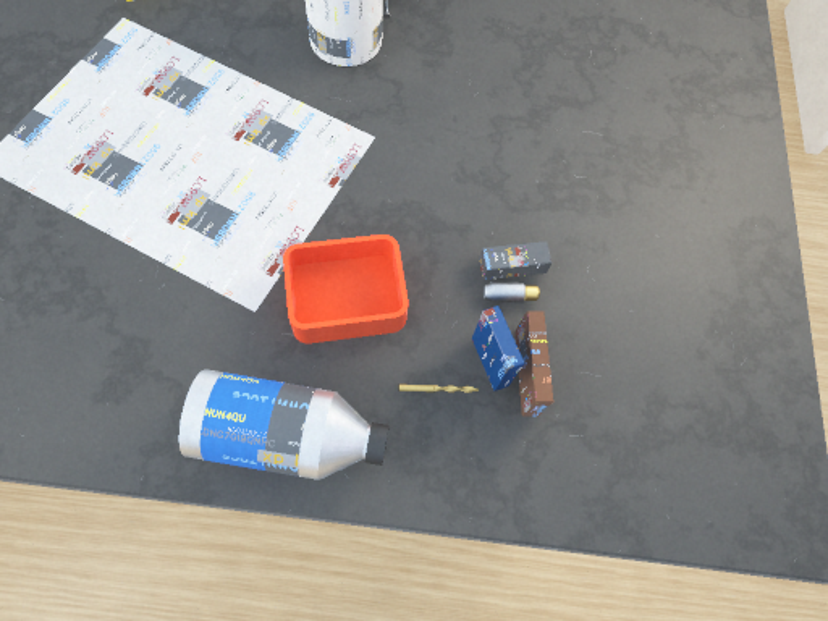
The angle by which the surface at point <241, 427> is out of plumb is 70°.
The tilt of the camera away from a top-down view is 23°.
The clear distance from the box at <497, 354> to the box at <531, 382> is 0.009 m.
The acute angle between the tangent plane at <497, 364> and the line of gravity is 0°.
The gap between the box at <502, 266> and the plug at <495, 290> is 0.007 m.
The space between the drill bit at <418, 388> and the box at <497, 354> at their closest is 0.012 m.
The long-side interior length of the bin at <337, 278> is 0.088 m.
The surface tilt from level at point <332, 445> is 42°.
